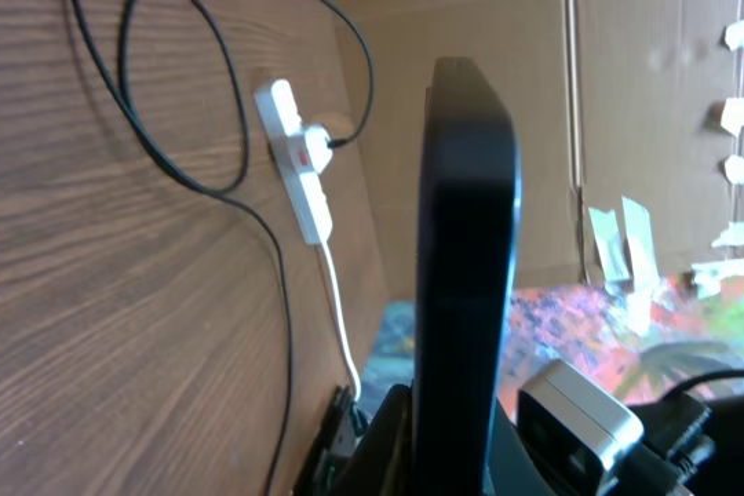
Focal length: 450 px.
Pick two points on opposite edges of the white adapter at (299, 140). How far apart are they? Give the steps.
True size ~ 20.4 cm
Edge pixels: (279, 80), (330, 233)
Size in the image = sqrt((330 - 279)**2 + (233 - 80)**2) = 161 px
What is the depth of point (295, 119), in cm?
54.5
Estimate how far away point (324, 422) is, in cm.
58.5
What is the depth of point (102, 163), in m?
0.287
